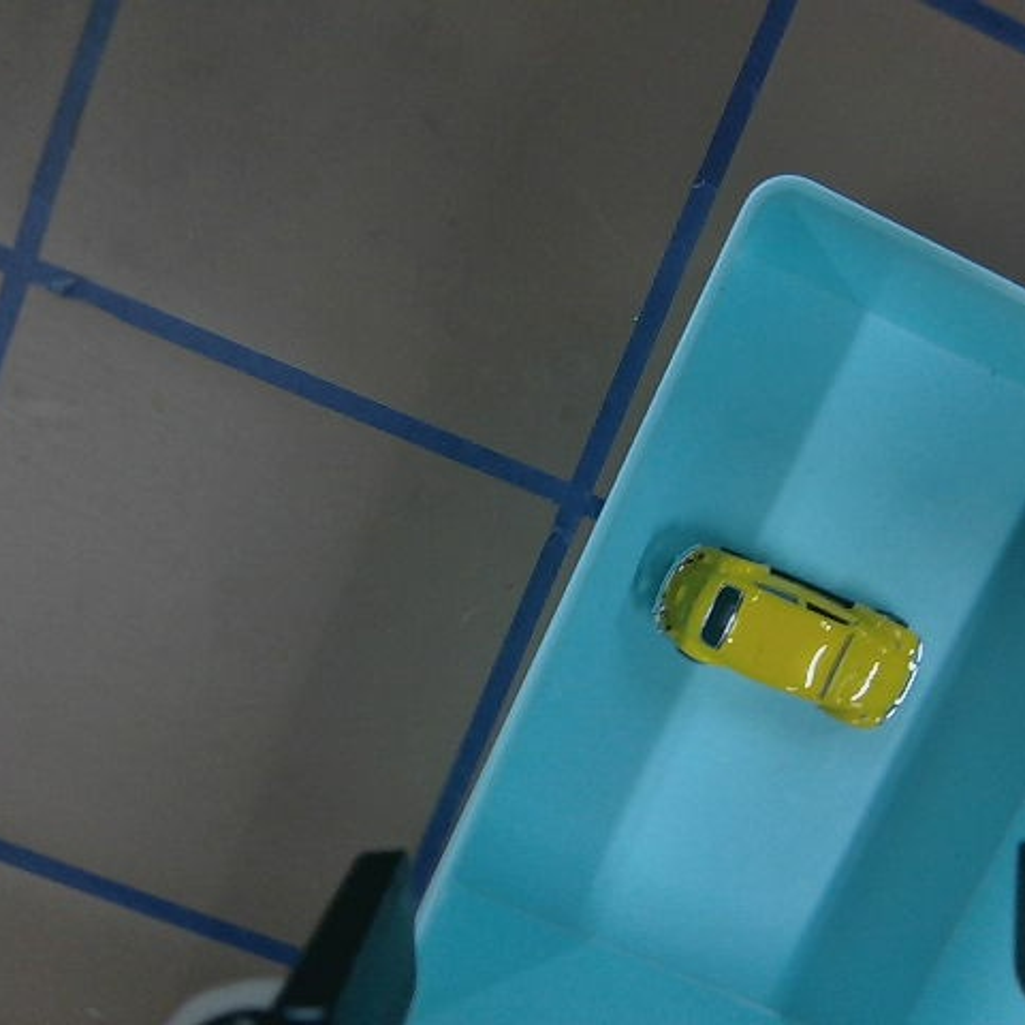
1. What would you say the width of the yellow beetle car located at (737, 613) is?
4.4 centimetres
2. How big is the yellow beetle car located at (737, 613) along its longest side?
11.1 centimetres
